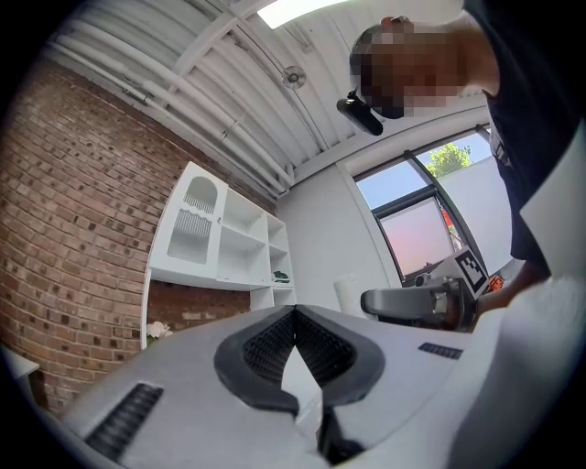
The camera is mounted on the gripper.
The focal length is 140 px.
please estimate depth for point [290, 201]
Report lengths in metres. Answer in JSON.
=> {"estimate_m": 2.079}
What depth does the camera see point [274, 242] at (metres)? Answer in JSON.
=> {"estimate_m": 1.433}
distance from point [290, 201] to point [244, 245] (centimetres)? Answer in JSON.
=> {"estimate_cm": 122.8}
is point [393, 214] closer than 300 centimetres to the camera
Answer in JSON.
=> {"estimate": true}
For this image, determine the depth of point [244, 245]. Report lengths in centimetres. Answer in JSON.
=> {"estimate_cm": 106.7}
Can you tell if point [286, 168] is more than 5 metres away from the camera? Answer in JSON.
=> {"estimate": false}
